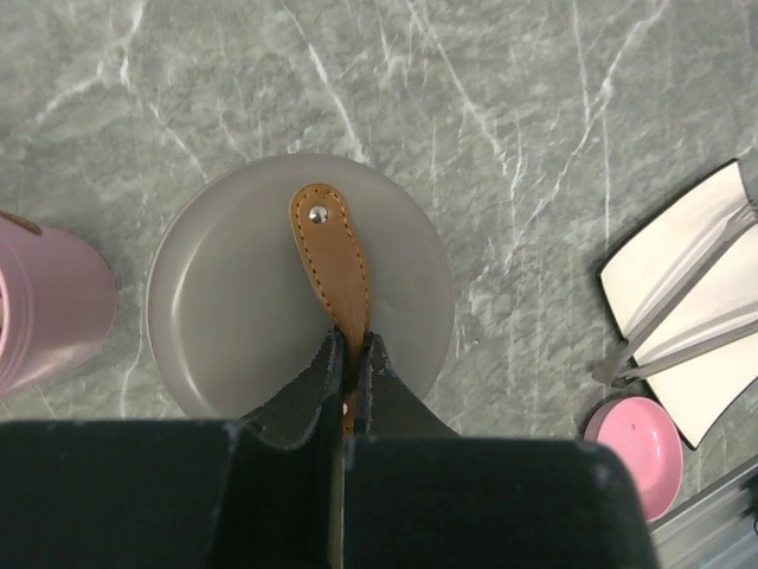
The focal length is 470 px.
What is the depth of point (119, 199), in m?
0.334
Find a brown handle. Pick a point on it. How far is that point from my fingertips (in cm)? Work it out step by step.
Where the fingertips would meet: at (359, 342), depth: about 14.9 cm
Brown handle: at (333, 254), depth: about 14.4 cm
Forward = object depth - fingertip depth = 14.4 - 14.9 = -0.5 cm
Right of the fingertips: about -0.8 cm
Down from the fingertips: about -2.8 cm
Straight-line distance = sqrt(forward^2 + right^2 + down^2) = sqrt((-0.5)^2 + (-0.8)^2 + (-2.8)^2) = 3.0 cm
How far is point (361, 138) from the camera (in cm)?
38.4
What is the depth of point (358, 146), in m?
0.383
